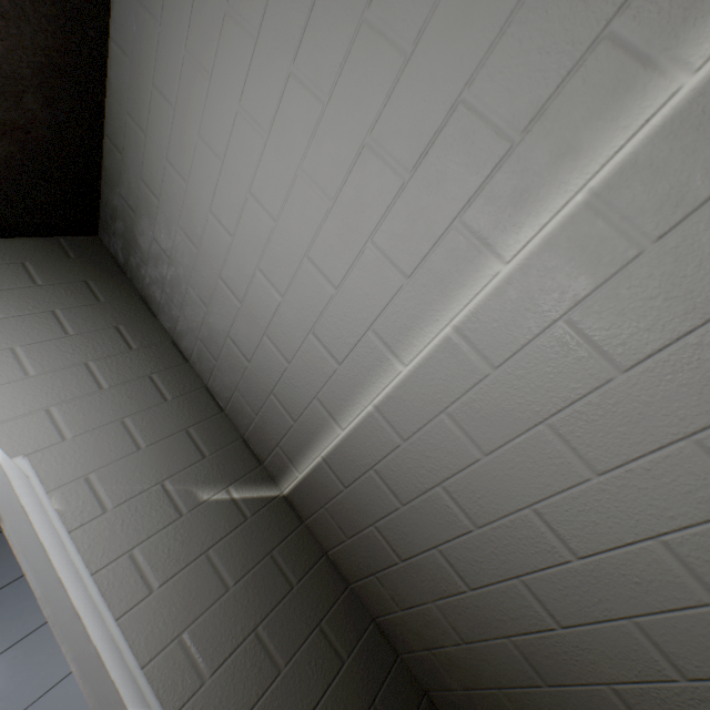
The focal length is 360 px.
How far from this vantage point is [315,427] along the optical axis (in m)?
1.41

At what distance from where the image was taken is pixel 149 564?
1.28m

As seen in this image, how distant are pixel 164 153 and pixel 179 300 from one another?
64cm

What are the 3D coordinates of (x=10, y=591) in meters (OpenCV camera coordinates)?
(-3.14, 2.16, 3.24)

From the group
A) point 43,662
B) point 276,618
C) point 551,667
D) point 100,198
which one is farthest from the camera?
point 43,662

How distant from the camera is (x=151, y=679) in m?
1.11

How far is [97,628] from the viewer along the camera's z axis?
943 mm

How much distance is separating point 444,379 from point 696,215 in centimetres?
60

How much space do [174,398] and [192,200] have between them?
907mm

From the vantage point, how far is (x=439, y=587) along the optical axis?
4.10 feet

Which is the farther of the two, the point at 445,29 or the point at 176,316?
the point at 176,316

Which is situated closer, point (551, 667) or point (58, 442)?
point (551, 667)

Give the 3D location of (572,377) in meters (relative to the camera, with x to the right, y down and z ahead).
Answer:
(0.50, 0.05, 0.81)

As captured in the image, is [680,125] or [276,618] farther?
[276,618]

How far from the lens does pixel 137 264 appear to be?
1.92 m

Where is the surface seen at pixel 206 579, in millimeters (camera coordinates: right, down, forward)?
(-557, 845, 1335)

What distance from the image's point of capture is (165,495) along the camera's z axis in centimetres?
144

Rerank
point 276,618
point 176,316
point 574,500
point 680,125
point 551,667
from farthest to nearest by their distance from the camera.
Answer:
1. point 176,316
2. point 276,618
3. point 551,667
4. point 574,500
5. point 680,125

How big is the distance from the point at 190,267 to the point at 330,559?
1.47 meters

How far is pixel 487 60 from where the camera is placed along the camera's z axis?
0.73 m

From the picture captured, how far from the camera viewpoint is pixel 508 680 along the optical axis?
3.88 feet

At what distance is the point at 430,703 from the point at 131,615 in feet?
4.02

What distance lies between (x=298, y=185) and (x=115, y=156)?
124 centimetres
